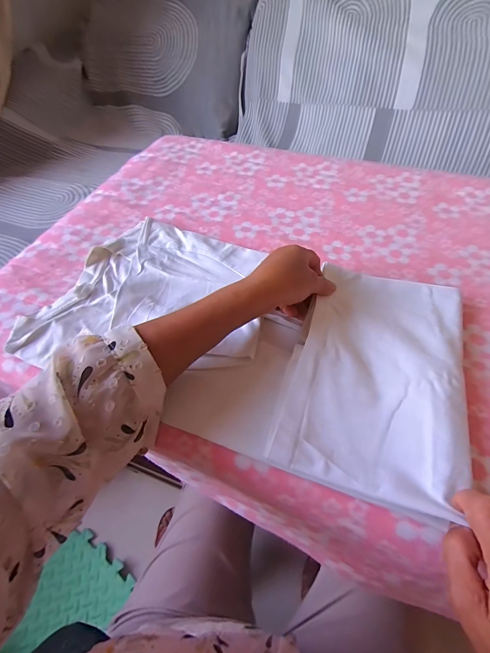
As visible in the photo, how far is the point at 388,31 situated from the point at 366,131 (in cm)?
34.5

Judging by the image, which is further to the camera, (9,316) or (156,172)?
(156,172)

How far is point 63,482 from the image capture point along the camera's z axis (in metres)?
0.253

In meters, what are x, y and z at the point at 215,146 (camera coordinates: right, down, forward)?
(-0.064, -0.388, 0.688)

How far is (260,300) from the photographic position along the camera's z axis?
1.013 ft

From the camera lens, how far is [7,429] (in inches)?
8.74

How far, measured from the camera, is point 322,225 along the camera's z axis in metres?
0.511

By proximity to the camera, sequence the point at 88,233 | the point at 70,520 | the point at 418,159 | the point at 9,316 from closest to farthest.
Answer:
the point at 70,520
the point at 9,316
the point at 88,233
the point at 418,159

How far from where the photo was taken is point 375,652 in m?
0.376

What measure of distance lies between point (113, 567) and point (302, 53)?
181.1cm

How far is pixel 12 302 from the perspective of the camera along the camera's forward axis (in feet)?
1.382

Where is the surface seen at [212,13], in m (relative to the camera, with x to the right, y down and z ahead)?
(-0.140, -1.361, 1.388)

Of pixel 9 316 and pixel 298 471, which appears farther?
pixel 9 316

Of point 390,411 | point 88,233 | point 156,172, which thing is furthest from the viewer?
point 156,172

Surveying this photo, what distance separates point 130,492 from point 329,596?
0.676 metres

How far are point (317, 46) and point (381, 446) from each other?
149.7 centimetres

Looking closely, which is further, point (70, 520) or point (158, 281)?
point (158, 281)

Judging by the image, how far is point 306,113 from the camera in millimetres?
1234

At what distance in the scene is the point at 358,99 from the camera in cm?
115.4

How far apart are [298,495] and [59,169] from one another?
1.548 meters

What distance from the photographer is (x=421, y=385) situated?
0.309 m

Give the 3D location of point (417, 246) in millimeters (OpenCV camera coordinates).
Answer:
(257, -119, 476)

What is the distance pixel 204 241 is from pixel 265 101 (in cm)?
117.5
